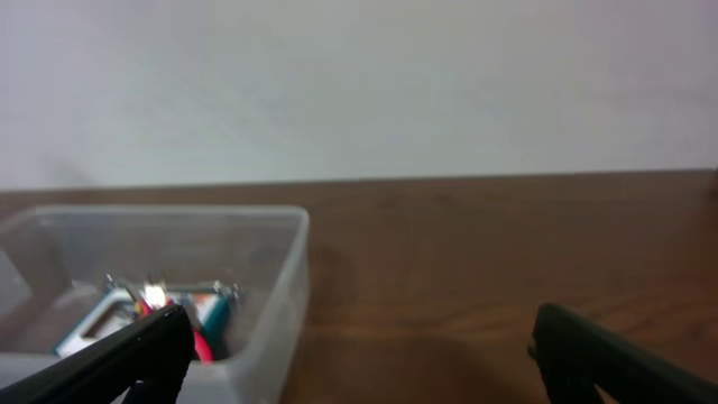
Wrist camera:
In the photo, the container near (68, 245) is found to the left of the gripper.
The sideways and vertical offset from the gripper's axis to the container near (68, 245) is 31.8 cm left and 13.9 cm down.
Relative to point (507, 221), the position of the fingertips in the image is lower.
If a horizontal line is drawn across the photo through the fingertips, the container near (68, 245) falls above it.
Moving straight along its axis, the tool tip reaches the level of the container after 26.7 cm.
